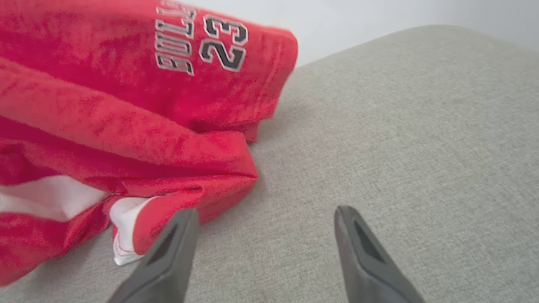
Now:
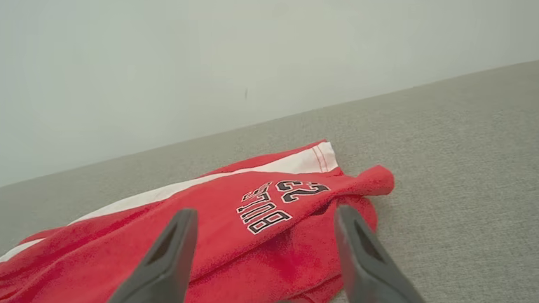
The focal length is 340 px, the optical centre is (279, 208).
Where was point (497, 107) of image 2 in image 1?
[363, 73]
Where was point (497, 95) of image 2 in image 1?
[364, 63]
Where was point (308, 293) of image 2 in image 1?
hidden
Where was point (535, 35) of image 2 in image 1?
[406, 8]
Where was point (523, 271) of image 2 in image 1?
[374, 211]
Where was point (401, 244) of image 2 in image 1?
[270, 208]
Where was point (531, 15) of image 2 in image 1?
out of view
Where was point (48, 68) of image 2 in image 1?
out of view
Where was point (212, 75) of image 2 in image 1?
hidden
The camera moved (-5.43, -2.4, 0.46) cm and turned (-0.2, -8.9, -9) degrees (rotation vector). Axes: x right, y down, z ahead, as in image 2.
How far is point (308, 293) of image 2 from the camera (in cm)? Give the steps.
Match in image 1: hidden, so can't triangulate
Depth ≈ 20.8 cm
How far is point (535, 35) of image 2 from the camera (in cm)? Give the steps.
Match in image 1: (406, 8)
Lens distortion: too large to triangulate
Depth ≈ 52.6 cm
